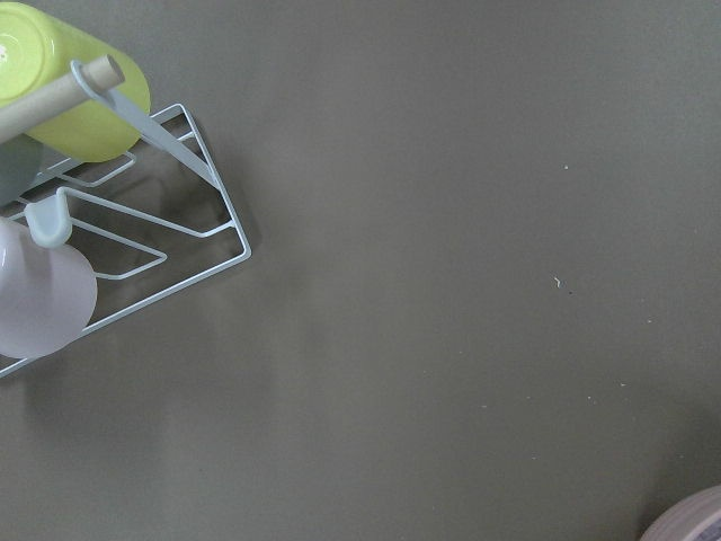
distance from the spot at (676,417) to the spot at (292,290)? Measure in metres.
approximately 0.289 metres
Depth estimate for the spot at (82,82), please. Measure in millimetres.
approximately 234 millimetres
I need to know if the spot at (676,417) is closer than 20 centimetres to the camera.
no
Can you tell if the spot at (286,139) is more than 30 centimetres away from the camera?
yes
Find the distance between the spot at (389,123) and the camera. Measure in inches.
approximately 15.9 inches
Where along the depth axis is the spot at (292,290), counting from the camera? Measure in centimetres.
approximately 39.6 centimetres
